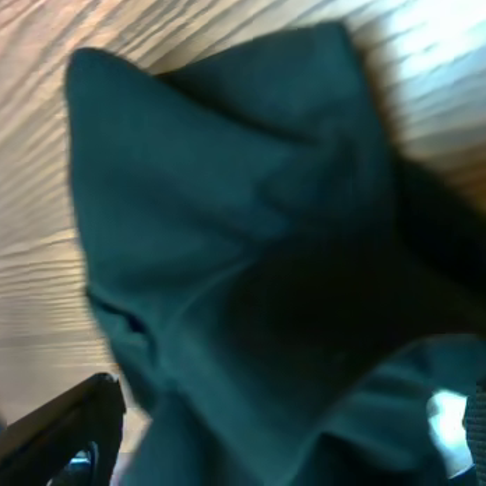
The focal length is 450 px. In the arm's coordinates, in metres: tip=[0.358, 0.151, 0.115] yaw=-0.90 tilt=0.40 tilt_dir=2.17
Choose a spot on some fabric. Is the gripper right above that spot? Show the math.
Fabric: pixel (327, 240)
Where the gripper would land: (399, 216)
Offset right in the image ~ -0.026 m
Offset up in the image ~ -0.009 m
Image right, in the arm's axes = (cos(yaw), sin(yaw)) = (cos(-0.90), sin(-0.90)) = (0.622, -0.783)
Image up, in the arm's axes = (-sin(yaw), cos(yaw)) = (0.783, 0.622)
Move = offset right * image right + offset up * image up = -0.026 * (0.622, -0.783) + (-0.009) * (0.783, 0.622) = (-0.023, 0.015) m
Goal = tip + move = (0.358, 0.151) + (-0.023, 0.015) = (0.335, 0.166) m
Distance to move = sqrt((-0.023)**2 + 0.015**2) = 0.027 m
Lined up (within 0.02 m)? 0.027 >= 0.02, so no
